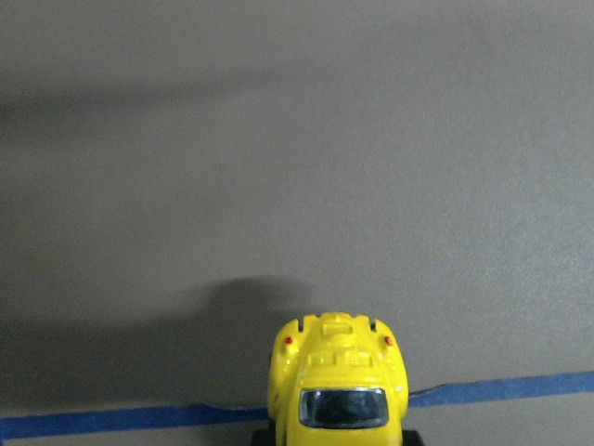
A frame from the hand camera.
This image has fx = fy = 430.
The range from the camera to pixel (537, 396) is 198 millimetres.
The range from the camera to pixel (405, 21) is 188 millimetres.
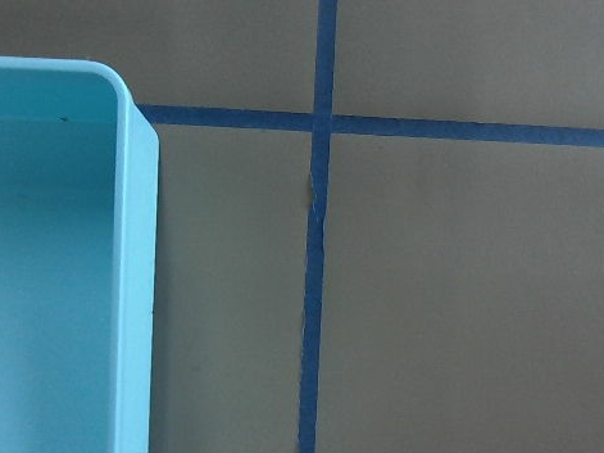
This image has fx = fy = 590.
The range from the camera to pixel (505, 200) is 336 millimetres.
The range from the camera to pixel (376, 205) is 334 millimetres.
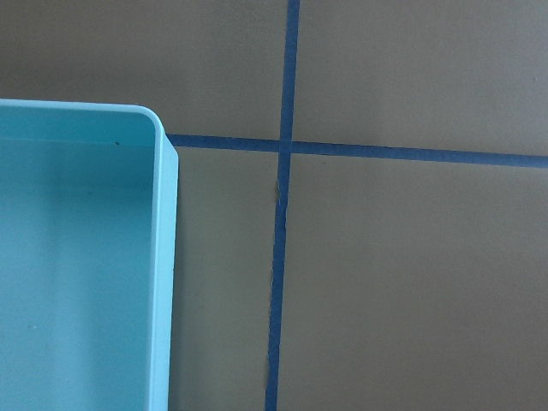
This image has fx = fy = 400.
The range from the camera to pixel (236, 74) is 335 millimetres.
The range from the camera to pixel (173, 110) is 333 millimetres.
